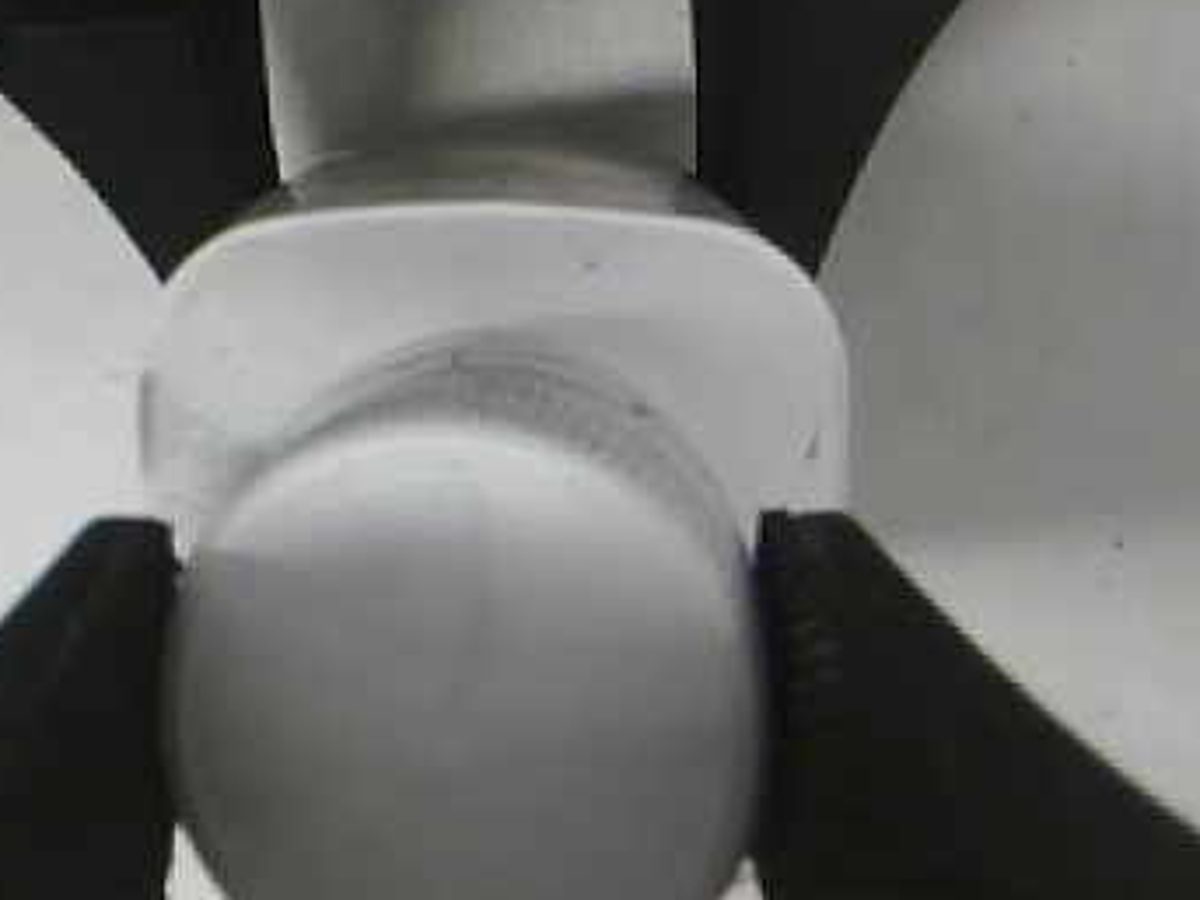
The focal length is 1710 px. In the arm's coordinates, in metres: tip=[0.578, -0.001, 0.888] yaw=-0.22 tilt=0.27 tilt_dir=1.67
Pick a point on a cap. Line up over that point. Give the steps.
Cap: pixel (463, 807)
Going straight down, the gripper lands at: (470, 643)
Gap right in the picture ≈ 0.001 m
Gap up in the picture ≈ 0.000 m
Picture right, in the arm's axes = (cos(yaw), sin(yaw)) = (cos(-0.22), sin(-0.22)) = (0.976, -0.218)
Picture up, in the arm's axes = (-sin(yaw), cos(yaw)) = (0.218, 0.976)
Move = gap right · picture right + gap up · picture up = 0.001 · (0.976, -0.218) + 0.000 · (0.218, 0.976) = (0.001, 0.000) m
Target = tip + move = (0.578, -0.001) + (0.001, 0.000) = (0.579, -0.001) m
Length of the move = √(0.001² + 0.000²) = 0.001 m
Lined up before the move (within 0.02 m)? 0.001 < 0.02, so yes
